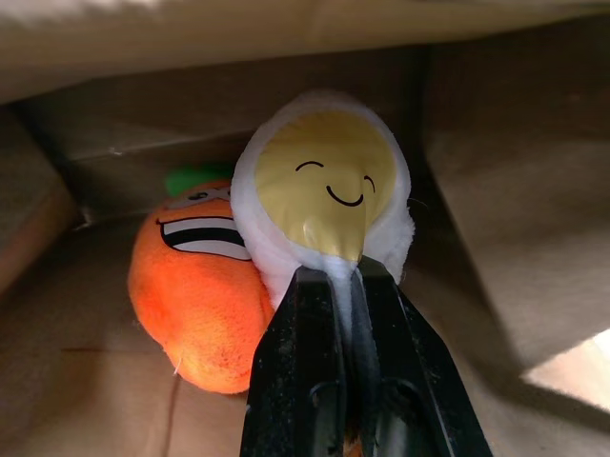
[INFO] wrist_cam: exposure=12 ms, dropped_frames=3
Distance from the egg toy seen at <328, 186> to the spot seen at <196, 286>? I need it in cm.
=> 5.6 centimetres
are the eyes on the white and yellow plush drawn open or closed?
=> They're drawn closed, as curved lines.
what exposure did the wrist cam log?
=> The logged exposure was 12 ms.
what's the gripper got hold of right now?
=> It's pinching the edge of the white plush with the yellow smiley face.
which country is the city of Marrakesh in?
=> Marrakesh is in Morocco.
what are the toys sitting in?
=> a brown cardboard box or paper bag
